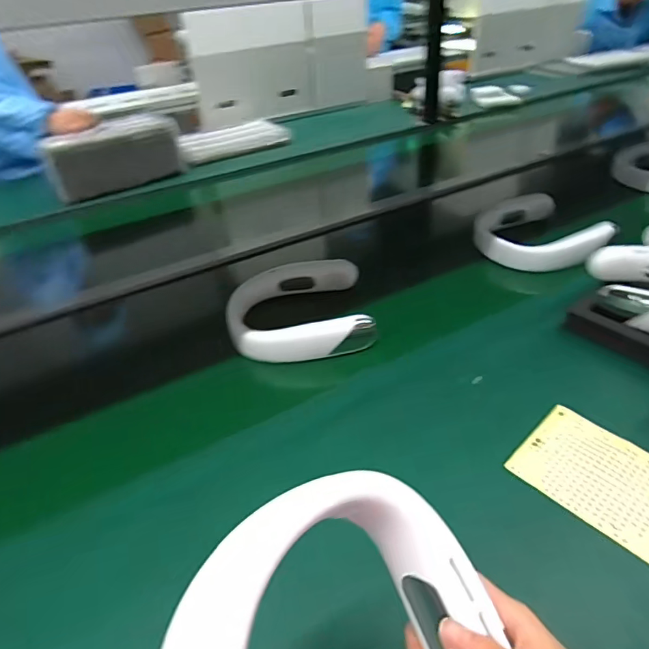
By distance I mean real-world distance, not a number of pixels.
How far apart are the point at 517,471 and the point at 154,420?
41.2 centimetres

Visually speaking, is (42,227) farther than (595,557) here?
Yes

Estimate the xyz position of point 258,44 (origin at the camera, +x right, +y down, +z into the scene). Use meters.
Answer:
(-0.217, -0.922, 1.513)

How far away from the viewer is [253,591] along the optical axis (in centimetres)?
17.8

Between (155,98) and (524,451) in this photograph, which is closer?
(524,451)

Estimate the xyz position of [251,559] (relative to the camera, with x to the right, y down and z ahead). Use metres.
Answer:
(-0.030, 0.098, 0.192)

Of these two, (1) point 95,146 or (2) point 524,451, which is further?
(1) point 95,146

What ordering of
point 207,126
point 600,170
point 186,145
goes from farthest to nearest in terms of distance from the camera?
point 207,126, point 186,145, point 600,170

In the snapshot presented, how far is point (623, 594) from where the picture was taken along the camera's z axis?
0.38 meters

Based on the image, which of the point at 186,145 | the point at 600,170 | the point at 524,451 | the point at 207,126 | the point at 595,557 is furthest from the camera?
the point at 207,126

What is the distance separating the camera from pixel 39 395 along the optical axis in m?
1.75

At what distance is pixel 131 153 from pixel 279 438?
971 millimetres

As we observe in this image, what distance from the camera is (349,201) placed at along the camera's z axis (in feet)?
6.30

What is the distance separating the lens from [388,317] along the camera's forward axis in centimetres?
66.6

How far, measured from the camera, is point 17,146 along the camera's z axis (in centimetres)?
129.9

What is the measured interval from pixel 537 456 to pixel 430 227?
146.7 centimetres

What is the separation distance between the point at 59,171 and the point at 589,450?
1.23 metres

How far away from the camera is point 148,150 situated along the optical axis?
1.22m

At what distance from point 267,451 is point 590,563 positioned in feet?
1.14

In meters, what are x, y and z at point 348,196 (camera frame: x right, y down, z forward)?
(0.098, -0.534, 1.913)

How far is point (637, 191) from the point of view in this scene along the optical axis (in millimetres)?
1014

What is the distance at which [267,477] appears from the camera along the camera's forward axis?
0.56 meters

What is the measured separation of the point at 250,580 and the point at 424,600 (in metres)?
0.14
